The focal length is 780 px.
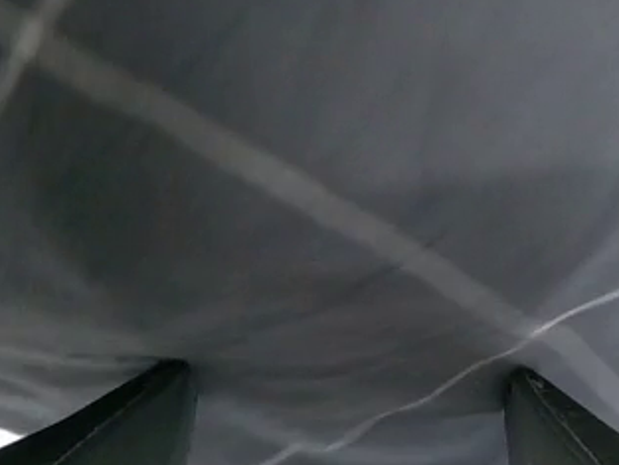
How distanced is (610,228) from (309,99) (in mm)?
56

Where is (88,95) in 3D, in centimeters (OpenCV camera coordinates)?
(-3.1, -1.9, 11.4)

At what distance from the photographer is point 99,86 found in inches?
4.43

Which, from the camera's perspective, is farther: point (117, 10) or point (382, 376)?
point (382, 376)

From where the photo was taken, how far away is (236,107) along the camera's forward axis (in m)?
0.11

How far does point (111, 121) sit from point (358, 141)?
3.6 centimetres

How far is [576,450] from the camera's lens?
0.10m

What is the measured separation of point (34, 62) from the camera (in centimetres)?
11.1

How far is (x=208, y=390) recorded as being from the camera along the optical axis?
0.15 metres

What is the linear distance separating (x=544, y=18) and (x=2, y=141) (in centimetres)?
8.0

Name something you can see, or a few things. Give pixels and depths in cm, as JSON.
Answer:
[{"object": "cloth", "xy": [396, 115], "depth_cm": 11.6}]

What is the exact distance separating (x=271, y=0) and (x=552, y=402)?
72mm

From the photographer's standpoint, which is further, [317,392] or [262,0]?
[317,392]

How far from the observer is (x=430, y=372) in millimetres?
144

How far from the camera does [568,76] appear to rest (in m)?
0.12

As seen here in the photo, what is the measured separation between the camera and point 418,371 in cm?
14.4

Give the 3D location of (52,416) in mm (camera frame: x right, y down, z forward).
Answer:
(-51, 36, 155)
